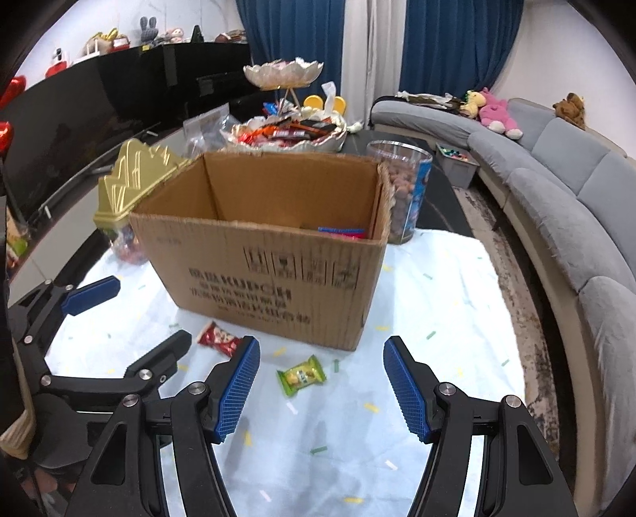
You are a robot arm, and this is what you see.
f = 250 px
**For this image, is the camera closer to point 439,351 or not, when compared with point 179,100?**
yes

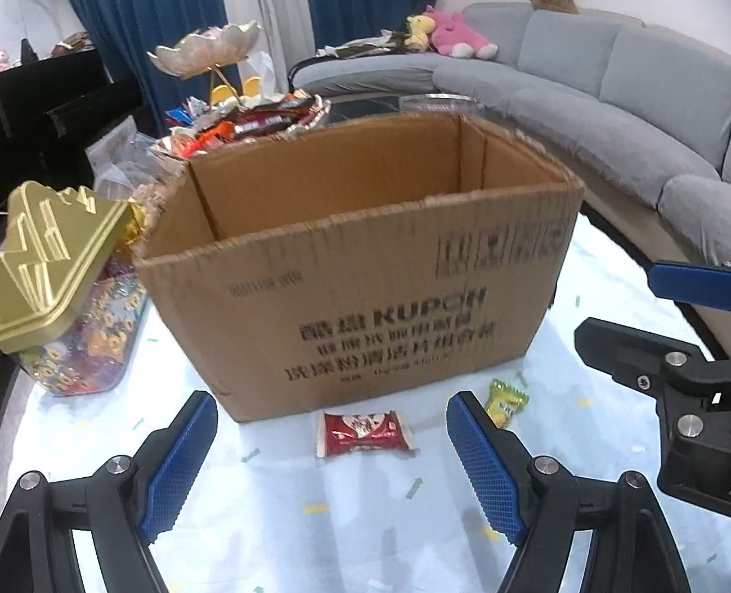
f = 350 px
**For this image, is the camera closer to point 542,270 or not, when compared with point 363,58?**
yes

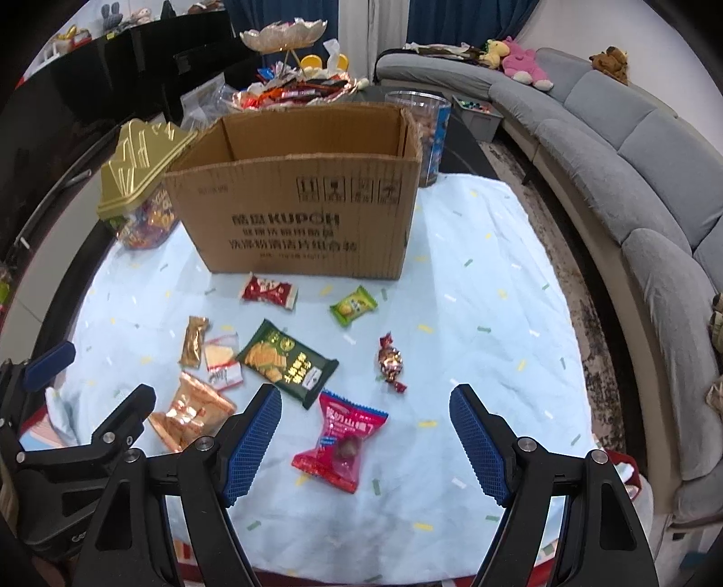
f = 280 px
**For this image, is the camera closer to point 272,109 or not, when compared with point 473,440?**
no

